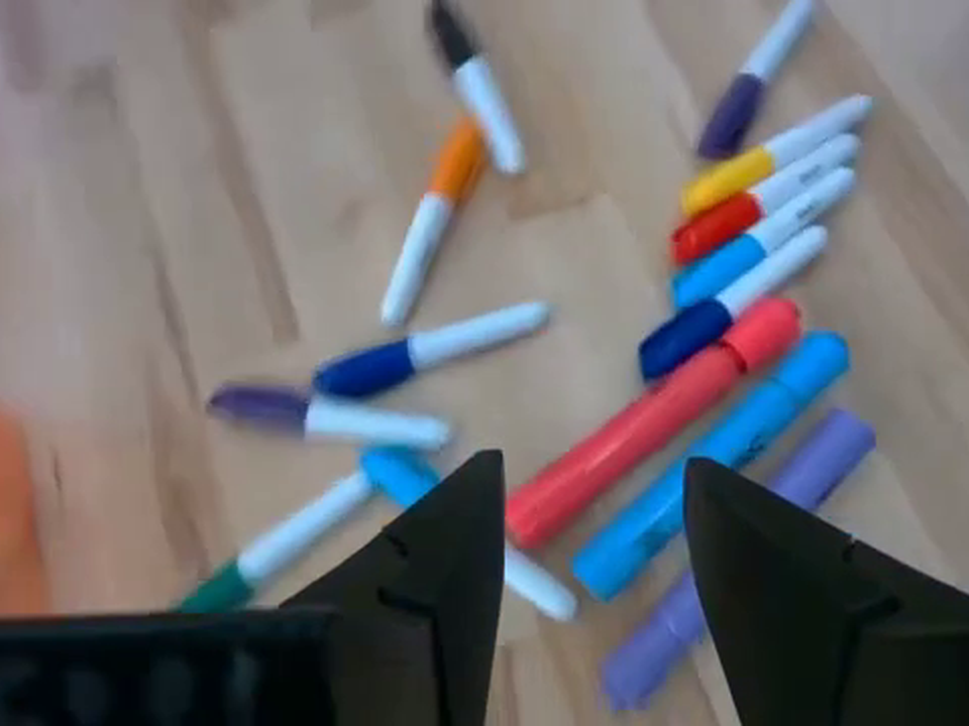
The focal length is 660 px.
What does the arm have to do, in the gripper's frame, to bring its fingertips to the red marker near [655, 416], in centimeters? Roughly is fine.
Right by 3 cm; down by 4 cm; forward by 11 cm.
